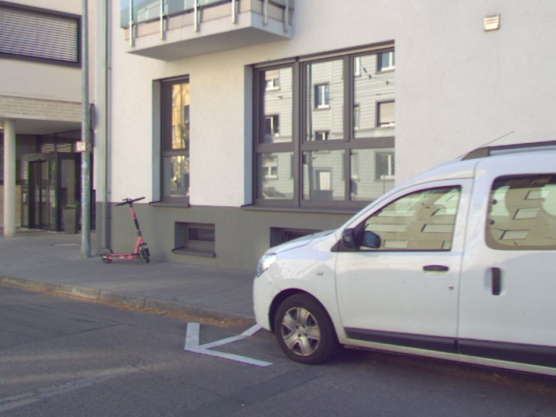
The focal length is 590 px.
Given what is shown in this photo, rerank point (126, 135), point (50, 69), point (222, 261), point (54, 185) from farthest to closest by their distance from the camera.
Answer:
point (54, 185)
point (50, 69)
point (126, 135)
point (222, 261)

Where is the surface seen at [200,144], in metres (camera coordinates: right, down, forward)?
(-1.40, -1.13, 10.71)

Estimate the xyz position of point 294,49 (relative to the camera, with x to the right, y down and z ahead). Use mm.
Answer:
(274, -2517, 9563)

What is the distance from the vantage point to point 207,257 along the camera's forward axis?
10366 millimetres

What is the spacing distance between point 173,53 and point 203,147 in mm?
1920

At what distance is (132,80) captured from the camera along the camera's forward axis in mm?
11886

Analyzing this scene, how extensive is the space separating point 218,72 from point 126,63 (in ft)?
8.78

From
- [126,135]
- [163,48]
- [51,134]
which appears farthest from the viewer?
[51,134]

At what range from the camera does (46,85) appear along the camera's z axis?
17251mm

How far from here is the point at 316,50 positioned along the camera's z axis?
365 inches

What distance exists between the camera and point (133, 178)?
1197 centimetres

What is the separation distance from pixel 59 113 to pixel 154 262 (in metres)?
9.42

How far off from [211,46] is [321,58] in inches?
87.1

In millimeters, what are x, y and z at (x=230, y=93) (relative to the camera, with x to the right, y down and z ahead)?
(-818, -1922, 10194)

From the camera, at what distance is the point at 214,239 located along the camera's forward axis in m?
10.9

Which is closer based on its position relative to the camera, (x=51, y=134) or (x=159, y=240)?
(x=159, y=240)

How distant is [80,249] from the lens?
1233cm

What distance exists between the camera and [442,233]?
4.33 meters

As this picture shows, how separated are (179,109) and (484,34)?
6.11 meters

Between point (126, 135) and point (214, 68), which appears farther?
point (126, 135)

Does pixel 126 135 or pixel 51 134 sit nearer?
pixel 126 135

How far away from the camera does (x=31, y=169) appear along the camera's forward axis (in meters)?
20.4

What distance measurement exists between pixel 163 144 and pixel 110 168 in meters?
1.51
